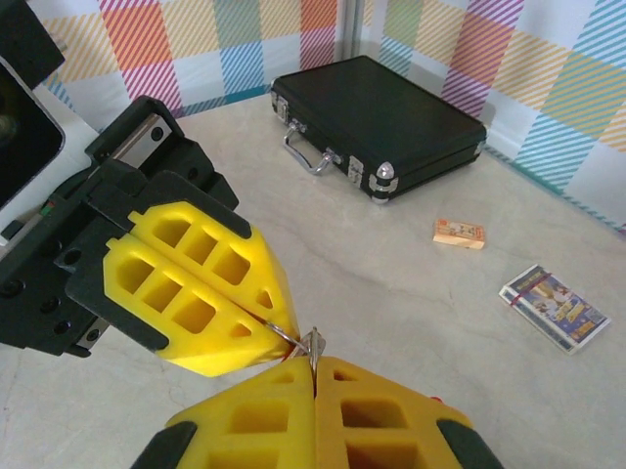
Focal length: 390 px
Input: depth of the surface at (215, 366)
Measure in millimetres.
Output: 122 millimetres
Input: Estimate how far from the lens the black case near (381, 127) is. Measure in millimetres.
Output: 535 millimetres
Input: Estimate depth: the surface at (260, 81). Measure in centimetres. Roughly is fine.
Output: 78 centimetres
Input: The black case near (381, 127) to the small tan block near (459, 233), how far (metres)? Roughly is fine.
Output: 0.18 metres
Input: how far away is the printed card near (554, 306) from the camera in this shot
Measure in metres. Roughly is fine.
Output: 0.40 metres
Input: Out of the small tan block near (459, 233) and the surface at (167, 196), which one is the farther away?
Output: the small tan block near (459, 233)
